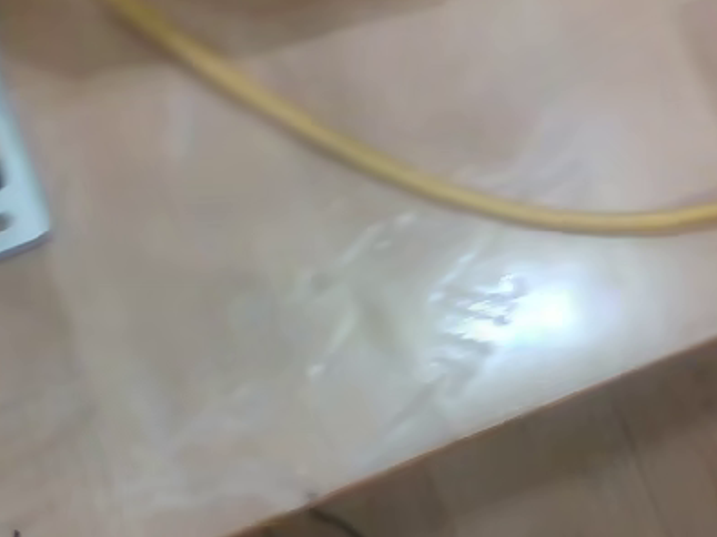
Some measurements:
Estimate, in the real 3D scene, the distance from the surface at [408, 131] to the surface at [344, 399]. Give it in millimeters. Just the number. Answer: 88
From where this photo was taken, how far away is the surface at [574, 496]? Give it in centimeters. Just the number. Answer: 109.1
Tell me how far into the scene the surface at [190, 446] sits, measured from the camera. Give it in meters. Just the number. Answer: 0.337
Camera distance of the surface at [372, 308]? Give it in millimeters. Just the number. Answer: 345
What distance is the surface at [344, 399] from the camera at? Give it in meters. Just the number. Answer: 0.340
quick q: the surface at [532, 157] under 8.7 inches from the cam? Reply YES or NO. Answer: NO.
